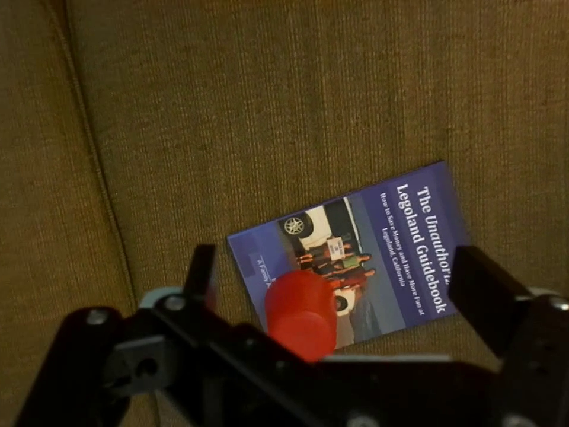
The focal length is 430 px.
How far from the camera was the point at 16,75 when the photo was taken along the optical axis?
0.43m

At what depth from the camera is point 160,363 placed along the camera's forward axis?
11.3cm

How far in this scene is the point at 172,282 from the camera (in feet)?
1.54

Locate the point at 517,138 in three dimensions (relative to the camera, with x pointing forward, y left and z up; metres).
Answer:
(0.440, -0.224, 0.072)

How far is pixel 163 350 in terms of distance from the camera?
111 mm

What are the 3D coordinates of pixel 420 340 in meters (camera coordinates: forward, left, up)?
(0.475, -0.144, -0.135)

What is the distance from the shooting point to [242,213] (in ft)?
1.49

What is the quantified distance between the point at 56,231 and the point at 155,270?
115mm

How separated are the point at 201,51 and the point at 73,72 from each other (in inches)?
5.35

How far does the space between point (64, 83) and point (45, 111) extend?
3.5 cm

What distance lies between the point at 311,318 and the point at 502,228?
0.22 meters

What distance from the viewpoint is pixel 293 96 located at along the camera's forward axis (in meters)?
0.43

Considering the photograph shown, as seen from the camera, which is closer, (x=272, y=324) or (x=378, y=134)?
(x=272, y=324)

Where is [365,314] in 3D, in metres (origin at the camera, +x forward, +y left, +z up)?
(0.465, -0.084, -0.106)

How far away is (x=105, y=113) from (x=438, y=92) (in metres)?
0.33

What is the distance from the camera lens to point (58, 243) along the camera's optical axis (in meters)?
0.46

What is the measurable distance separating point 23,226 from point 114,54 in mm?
209

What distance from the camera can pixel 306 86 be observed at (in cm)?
43.2

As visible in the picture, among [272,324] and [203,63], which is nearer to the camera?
[272,324]

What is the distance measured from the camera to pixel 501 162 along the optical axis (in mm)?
443
